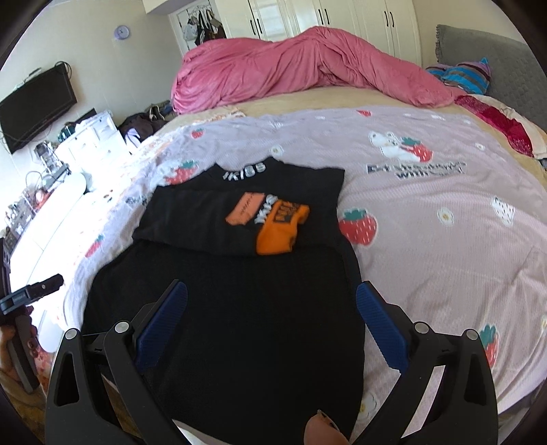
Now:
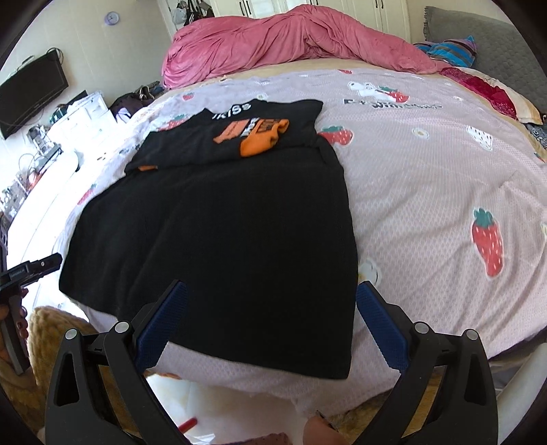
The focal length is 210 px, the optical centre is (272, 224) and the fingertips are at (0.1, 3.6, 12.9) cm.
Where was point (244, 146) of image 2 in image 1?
[261, 241]
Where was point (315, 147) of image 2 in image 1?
[337, 253]
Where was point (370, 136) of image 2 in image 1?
[394, 227]
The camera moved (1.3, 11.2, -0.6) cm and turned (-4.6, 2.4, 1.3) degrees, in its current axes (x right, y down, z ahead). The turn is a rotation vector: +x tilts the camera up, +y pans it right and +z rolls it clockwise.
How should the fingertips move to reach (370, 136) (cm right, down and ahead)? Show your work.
Same point in image 1: (394, 227)
Lens distortion: too large to triangulate
Depth ≈ 26.9 cm
Right of the camera ≈ 14.7 cm
Down from the camera ≈ -13.1 cm
Offset = (right, down, depth) − fingertips = (14.7, -13.1, 26.9) − (0.1, 3.6, 12.9) = (14.6, -16.7, 14.0) cm
Is that point where the fingertips would close? no
